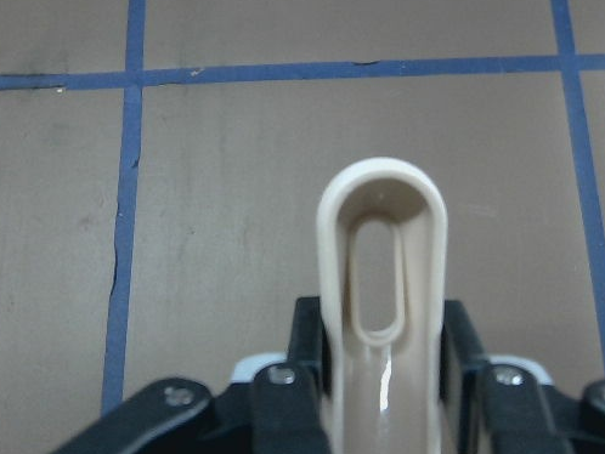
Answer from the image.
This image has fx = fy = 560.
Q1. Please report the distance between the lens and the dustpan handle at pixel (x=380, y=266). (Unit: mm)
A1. 275 mm.

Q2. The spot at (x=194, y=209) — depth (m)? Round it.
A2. 0.29 m.

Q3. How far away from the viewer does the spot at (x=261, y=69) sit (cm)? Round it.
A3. 31 cm.

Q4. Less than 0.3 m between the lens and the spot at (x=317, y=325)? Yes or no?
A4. Yes.

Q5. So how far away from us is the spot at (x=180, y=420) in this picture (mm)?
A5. 96 mm.

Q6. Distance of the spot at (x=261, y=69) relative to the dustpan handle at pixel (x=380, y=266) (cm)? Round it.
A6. 13 cm.

